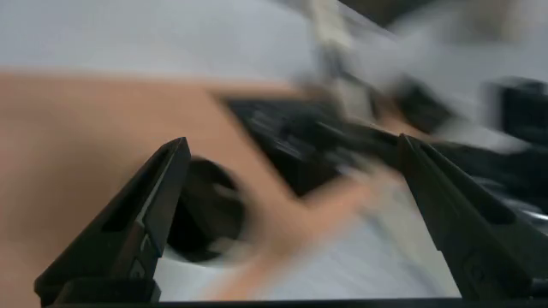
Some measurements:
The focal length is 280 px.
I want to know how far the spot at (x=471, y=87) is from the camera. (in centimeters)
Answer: ~134.4cm
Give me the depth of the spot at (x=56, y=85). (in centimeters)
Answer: ~47.5cm
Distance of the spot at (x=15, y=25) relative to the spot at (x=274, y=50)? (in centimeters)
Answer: ~66.2cm
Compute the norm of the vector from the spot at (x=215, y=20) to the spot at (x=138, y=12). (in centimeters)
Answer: ~21.7cm
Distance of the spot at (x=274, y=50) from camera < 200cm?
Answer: yes
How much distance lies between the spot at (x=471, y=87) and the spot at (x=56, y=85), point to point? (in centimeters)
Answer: ~161.8cm
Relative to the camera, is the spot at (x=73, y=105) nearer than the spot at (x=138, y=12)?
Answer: yes
